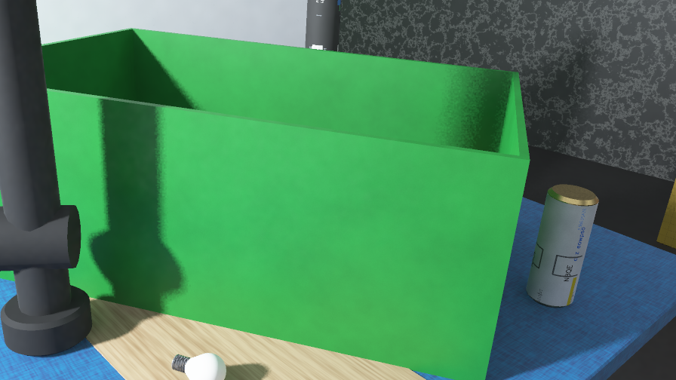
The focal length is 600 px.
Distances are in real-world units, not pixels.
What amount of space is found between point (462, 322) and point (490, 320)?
25 mm

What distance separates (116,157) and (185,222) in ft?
0.292

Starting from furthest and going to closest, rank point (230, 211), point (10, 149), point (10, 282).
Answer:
point (10, 282) > point (230, 211) > point (10, 149)

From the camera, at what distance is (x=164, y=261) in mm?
588

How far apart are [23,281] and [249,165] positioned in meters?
0.223

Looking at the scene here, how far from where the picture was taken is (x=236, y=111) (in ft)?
3.098

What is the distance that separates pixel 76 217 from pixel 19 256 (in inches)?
2.38

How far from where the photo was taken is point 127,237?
0.589 m

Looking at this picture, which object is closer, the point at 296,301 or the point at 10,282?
the point at 296,301

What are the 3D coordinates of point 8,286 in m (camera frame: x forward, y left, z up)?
(0.641, 0.355, -0.104)

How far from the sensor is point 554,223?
0.644 meters

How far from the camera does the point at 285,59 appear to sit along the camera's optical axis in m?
0.893

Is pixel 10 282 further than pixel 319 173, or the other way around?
pixel 10 282

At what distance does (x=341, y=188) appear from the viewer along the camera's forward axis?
512 mm

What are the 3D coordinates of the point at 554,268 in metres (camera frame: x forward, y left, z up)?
(0.657, -0.239, -0.086)

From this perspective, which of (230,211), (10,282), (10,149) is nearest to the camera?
(10,149)

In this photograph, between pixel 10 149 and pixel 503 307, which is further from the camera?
pixel 503 307

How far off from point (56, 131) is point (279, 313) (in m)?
0.274

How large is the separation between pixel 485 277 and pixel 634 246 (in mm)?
448

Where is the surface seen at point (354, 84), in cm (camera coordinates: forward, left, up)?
(88.0, -2.5, 15.7)

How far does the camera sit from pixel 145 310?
0.616 m

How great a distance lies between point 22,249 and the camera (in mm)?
502

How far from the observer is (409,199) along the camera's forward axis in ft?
1.638
